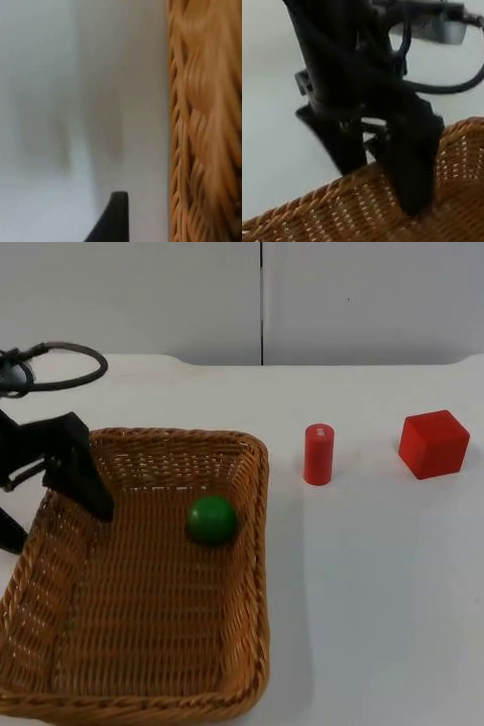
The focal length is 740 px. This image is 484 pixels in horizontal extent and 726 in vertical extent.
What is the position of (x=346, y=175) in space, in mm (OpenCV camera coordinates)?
(-13, 42, 571)

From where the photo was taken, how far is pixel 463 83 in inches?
29.35

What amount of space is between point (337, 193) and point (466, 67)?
0.280 metres

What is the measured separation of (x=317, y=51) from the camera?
1.679 feet

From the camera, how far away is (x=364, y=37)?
0.524 meters

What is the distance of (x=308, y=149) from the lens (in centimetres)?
68.1

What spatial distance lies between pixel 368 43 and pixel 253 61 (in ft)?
0.878

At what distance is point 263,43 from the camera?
0.791 metres

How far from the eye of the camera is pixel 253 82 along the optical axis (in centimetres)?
74.3

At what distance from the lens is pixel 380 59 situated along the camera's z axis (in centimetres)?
52.7

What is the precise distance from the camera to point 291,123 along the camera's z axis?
2.309 feet

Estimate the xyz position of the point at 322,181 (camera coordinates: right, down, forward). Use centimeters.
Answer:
(-3.6, 5.3, 65.3)

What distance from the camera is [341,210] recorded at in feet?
1.864

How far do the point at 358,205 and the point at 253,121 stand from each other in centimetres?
17.4

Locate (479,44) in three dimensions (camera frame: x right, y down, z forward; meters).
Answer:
(0.124, -0.081, 0.814)

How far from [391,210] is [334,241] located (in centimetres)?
5.5
